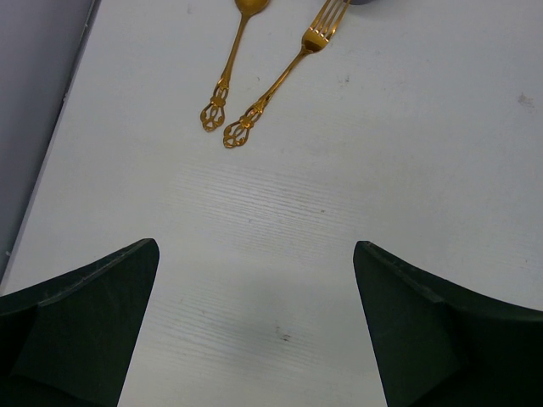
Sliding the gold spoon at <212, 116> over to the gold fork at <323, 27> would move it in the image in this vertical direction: up.
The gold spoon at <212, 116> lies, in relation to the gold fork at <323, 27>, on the left side of it in the image.
